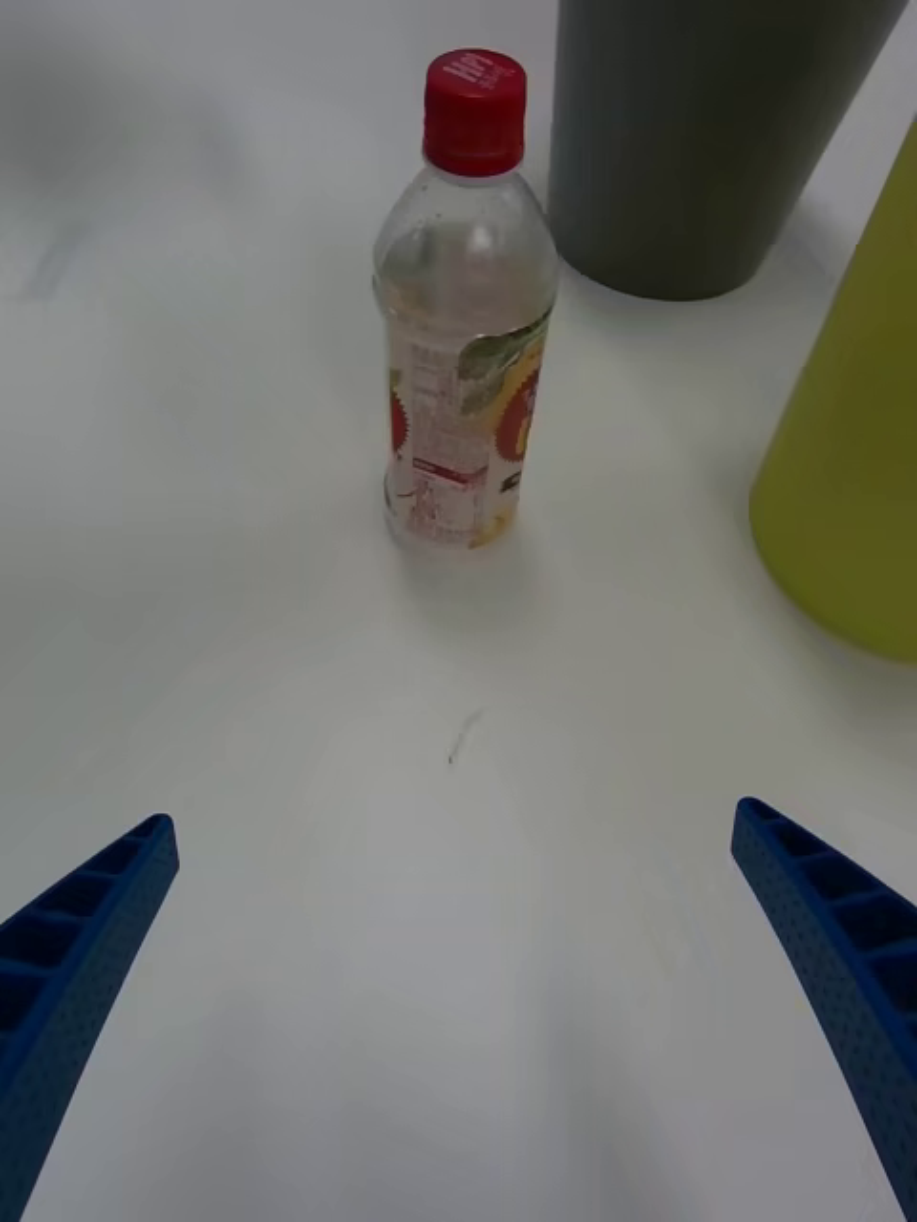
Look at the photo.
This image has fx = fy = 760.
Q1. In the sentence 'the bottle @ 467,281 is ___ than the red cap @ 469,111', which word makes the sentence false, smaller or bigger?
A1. smaller

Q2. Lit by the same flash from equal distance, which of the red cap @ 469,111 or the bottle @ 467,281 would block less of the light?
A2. the red cap

